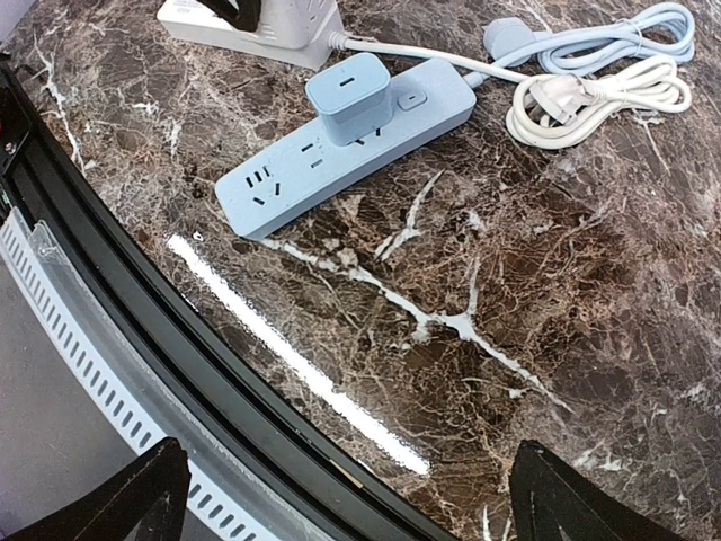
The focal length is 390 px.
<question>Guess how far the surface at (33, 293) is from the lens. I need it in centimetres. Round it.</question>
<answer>27 cm</answer>
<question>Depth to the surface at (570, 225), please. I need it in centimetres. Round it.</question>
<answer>23 cm</answer>
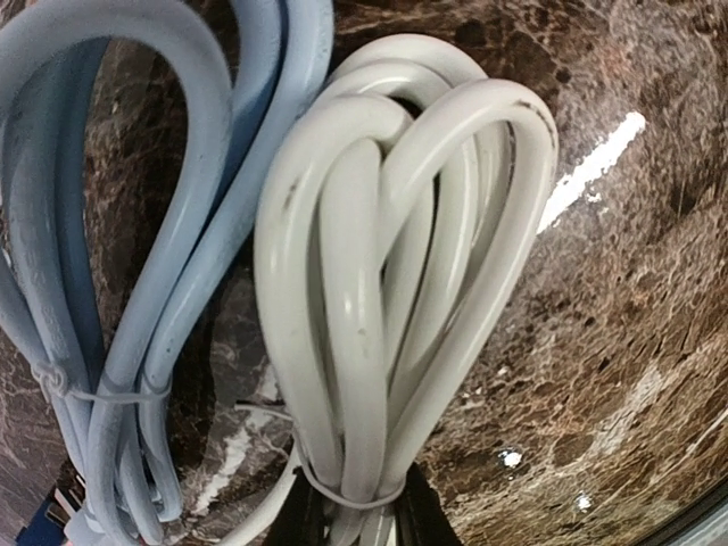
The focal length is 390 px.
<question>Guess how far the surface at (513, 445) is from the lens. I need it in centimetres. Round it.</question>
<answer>10 cm</answer>
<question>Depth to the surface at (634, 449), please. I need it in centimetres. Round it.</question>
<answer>11 cm</answer>
